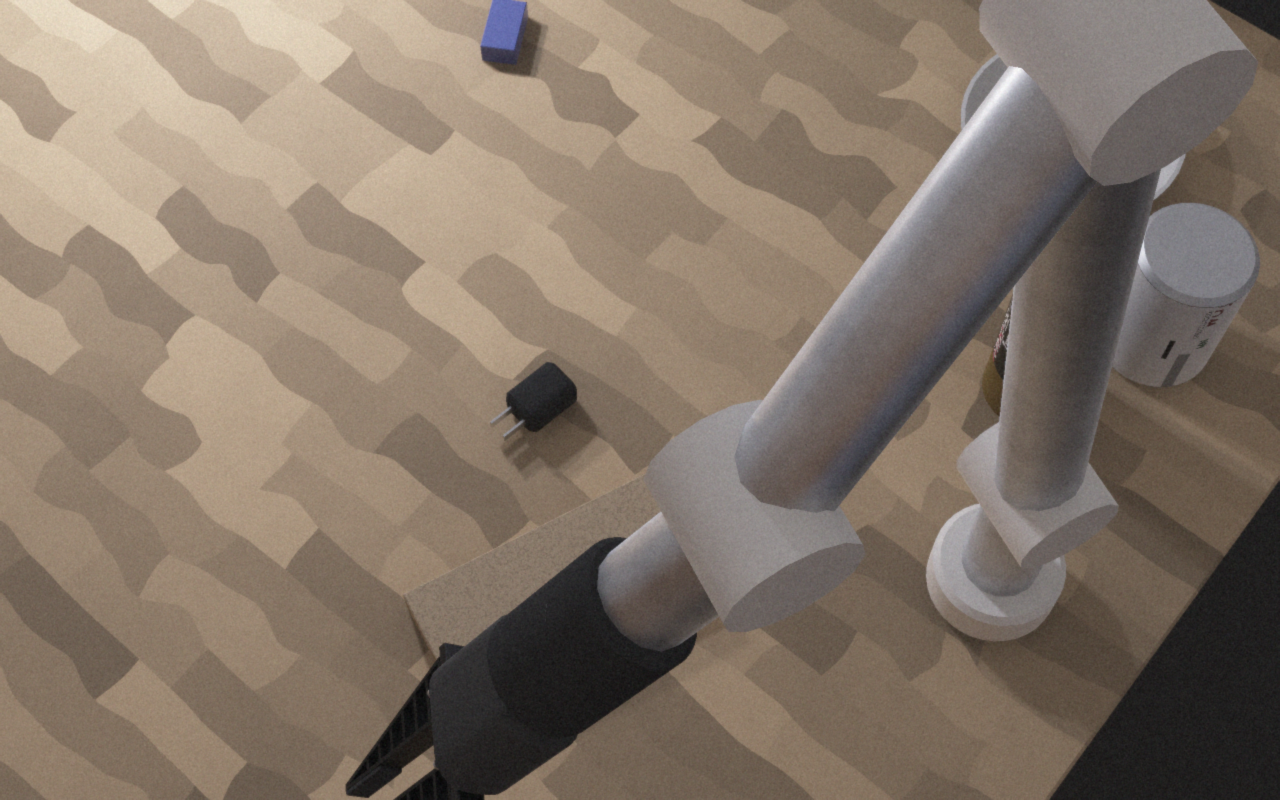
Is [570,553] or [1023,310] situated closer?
[1023,310]

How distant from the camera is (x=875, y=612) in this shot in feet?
3.41

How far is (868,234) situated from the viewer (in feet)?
3.81

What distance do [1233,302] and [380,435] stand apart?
53.0 cm

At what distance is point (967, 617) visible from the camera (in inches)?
39.63

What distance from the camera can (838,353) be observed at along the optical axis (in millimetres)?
592

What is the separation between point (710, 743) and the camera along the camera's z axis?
1002 millimetres

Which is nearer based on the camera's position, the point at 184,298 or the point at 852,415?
the point at 852,415

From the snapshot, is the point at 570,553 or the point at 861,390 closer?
the point at 861,390

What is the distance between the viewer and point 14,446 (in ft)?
3.58

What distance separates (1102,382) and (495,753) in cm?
30.9

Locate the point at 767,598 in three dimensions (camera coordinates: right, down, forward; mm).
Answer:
(47, 73, 629)

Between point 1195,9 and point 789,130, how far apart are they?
0.69 metres

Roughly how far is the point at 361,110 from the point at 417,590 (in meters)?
0.38

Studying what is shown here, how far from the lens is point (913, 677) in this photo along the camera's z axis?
101.9cm

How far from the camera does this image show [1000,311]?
113.4 centimetres

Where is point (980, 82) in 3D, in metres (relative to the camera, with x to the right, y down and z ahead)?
(0.237, -0.221, 1.193)
